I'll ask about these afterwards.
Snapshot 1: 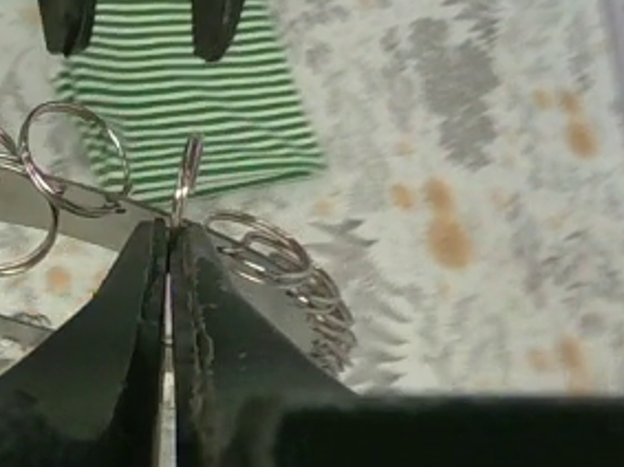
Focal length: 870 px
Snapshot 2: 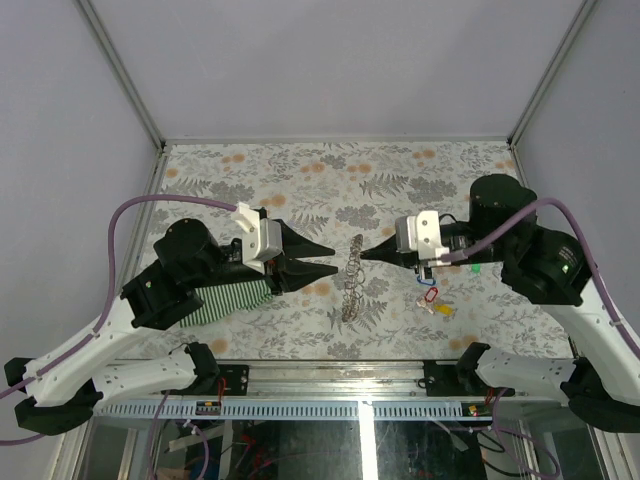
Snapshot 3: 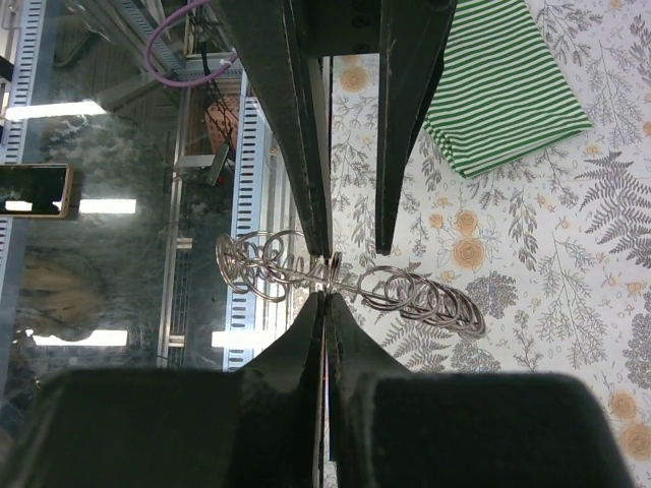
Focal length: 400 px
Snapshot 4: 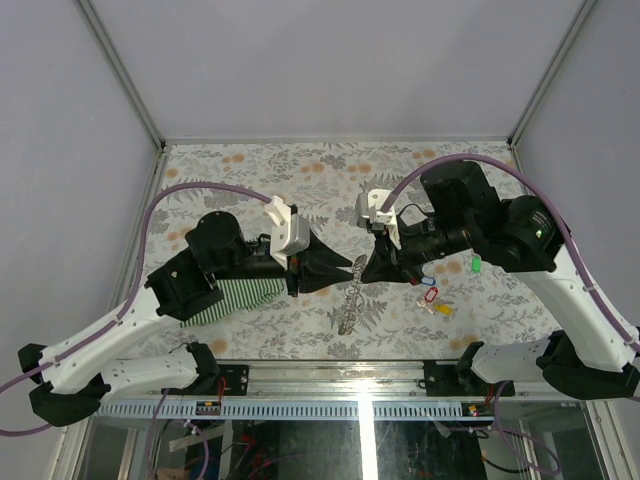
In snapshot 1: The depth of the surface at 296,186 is 68.3 cm.
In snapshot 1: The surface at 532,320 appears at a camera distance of 77.1 cm.
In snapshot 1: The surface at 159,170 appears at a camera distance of 60.5 cm.
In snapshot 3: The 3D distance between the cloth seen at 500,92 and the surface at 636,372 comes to 38.9 cm.
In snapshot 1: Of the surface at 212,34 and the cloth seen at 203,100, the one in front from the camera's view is the surface at 212,34.
